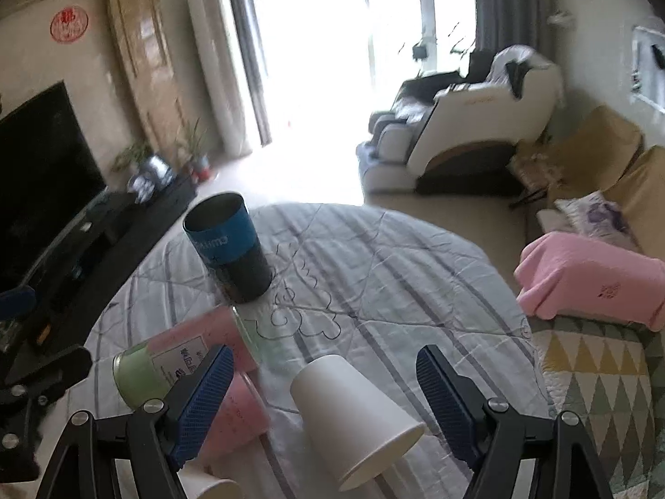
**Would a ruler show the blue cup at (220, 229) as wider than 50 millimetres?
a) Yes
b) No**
a

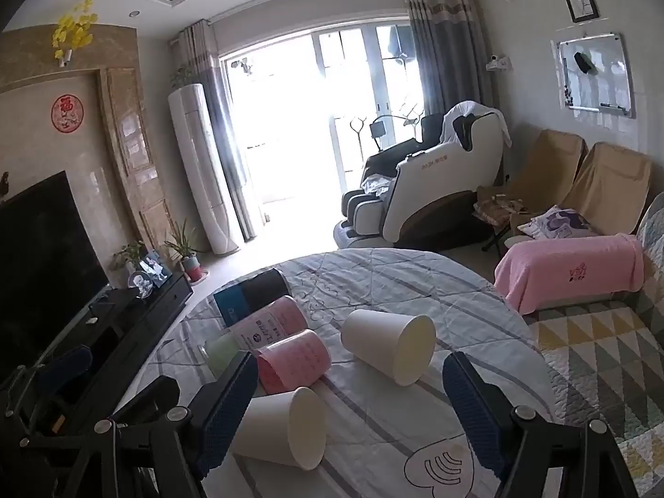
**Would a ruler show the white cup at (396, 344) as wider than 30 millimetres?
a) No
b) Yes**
b

